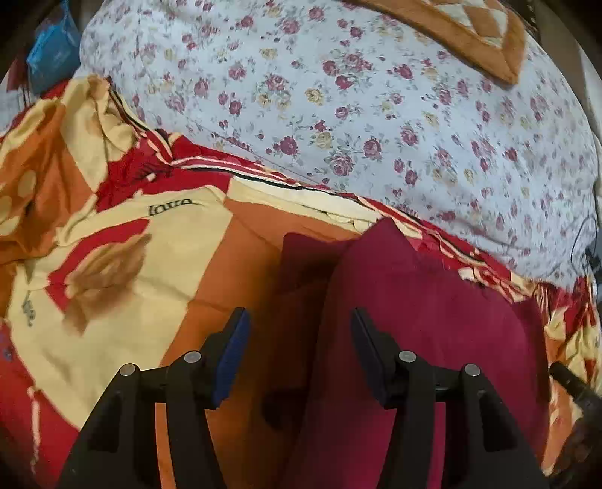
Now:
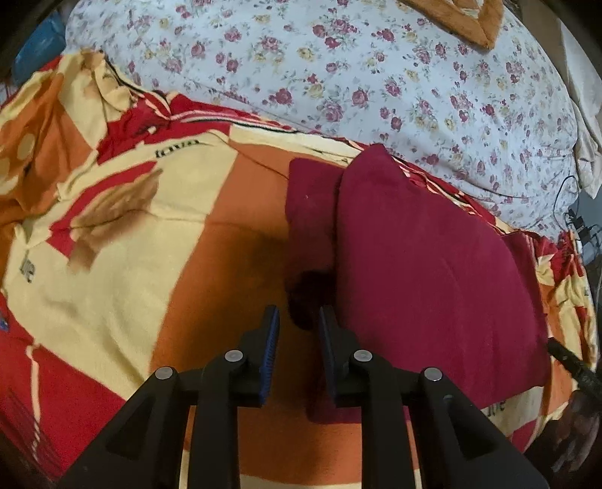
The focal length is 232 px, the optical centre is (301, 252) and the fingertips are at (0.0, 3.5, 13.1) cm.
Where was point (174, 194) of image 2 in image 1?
[161, 266]
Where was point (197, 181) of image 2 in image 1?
[185, 252]
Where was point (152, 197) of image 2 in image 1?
[138, 271]
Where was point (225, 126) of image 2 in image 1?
[224, 178]
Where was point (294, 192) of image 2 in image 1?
[285, 273]
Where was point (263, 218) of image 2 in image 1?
[250, 304]
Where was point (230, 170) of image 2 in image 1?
[222, 239]
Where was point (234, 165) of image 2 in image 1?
[227, 232]
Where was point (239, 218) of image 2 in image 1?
[224, 300]
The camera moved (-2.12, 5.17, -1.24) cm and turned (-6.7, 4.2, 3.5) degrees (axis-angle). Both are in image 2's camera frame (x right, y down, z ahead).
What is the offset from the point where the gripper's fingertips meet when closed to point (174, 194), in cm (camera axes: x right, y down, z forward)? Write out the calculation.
Same point in image 1: (161, 266)
Lens distortion: too large to triangulate
Estimated depth ≈ 17.1 cm
Right of the camera ≈ -10.7 cm
Down from the camera ≈ -4.9 cm
From the fingertips = (right, down, depth) − fingertips = (-10.7, -4.9, 17.1) − (0.0, 3.5, 13.1) = (-10.7, -8.4, 4.0) cm
Is that point where the fingertips would close? no
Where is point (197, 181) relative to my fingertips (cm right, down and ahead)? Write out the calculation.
Same point in image 1: (185, 252)
Lens distortion: too large to triangulate
Estimated depth ≈ 19.1 cm
Right of the camera ≈ -9.5 cm
Down from the camera ≈ -6.6 cm
From the fingertips = (right, down, depth) − fingertips = (-9.5, -6.6, 19.1) − (0.0, 3.5, 13.1) = (-9.5, -10.1, 6.0) cm
Is that point where the fingertips would close? no
